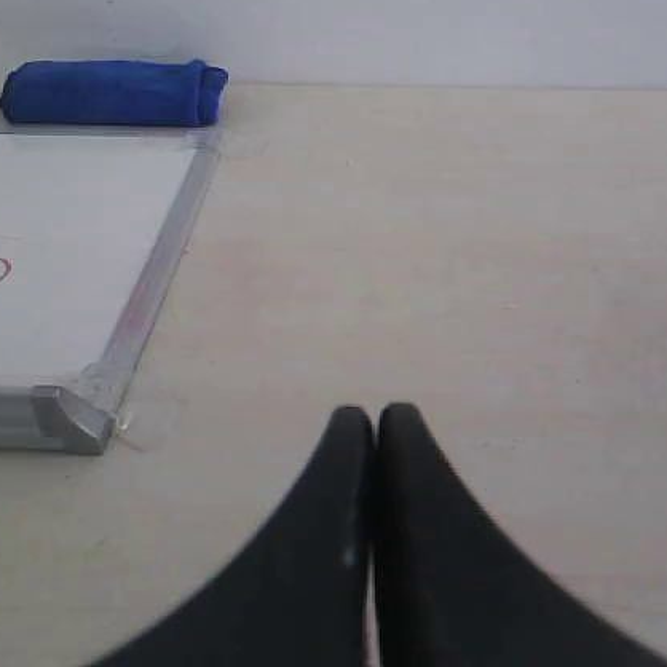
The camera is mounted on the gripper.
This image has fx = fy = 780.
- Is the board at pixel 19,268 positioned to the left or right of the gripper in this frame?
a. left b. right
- a. left
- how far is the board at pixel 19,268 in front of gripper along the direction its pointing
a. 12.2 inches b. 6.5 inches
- a. 12.2 inches
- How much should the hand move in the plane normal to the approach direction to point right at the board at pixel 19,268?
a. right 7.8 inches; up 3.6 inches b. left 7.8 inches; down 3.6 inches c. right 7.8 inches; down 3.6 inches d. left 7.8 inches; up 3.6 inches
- b. left 7.8 inches; down 3.6 inches
